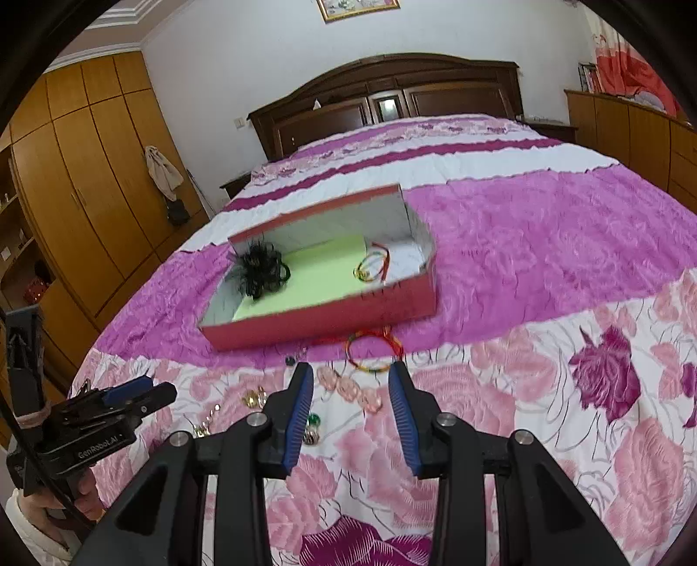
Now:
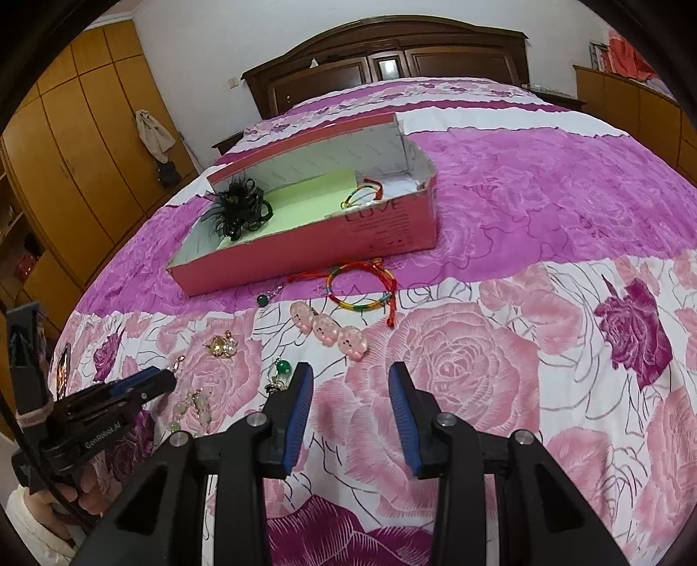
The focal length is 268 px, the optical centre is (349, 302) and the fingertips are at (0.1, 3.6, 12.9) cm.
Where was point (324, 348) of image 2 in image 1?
[346, 404]
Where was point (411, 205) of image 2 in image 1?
[415, 283]
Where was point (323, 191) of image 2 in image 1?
[335, 255]
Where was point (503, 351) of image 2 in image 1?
[487, 403]
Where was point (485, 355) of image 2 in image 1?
[473, 407]
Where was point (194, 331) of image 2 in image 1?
[227, 384]
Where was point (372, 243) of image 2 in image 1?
[383, 314]
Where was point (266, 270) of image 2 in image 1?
[290, 333]
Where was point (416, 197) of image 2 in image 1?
[418, 277]
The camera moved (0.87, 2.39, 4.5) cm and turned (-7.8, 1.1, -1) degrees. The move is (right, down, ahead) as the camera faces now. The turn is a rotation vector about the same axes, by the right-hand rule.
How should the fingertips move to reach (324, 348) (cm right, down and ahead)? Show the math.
Match in image 1: (346, 404)
Lens distortion: small
Corrected for the turn = (346, 404) rotated by (7.8, -1.1, 1) degrees = (340, 364)
Parallax in x = 340 - 324 = 16 px
Pixels from centre = 340 - 349 = -9 px
Depth = (focal length * move right - pixels from centre * move ahead) / parallax = (268 * 0.87 - (-9) * 4.5) / 16 = (233.16 - (-40.5)) / 16 = 273.66 / 16 = 17.1 cm
Right of the camera = (x - centre x) * depth / focal length = (324 - 349) * 17.1 / 268 = -1.6 cm
Down from the camera = (y - centre y) * depth / focal length = (348 - 302) * 17.1 / 268 = 2.9 cm
From the fingertips = (right, down, depth) - fingertips = (-1.6, 2.9, 17.1) - (0.1, 3.6, 12.9) = (-1.7, -0.7, 4.2) cm
Between the fingers? no
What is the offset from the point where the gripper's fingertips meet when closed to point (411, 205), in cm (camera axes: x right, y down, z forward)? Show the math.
Match in image 1: (415, 283)
Lens distortion: too large to triangulate
Estimated depth ≈ 17.9 cm
Right of the camera ≈ 4.4 cm
Down from the camera ≈ -6.9 cm
From the fingertips = (right, down, depth) - fingertips = (4.4, -6.9, 17.9) - (0.1, 3.6, 12.9) = (4.3, -10.5, 5.0) cm
Between the fingers? no
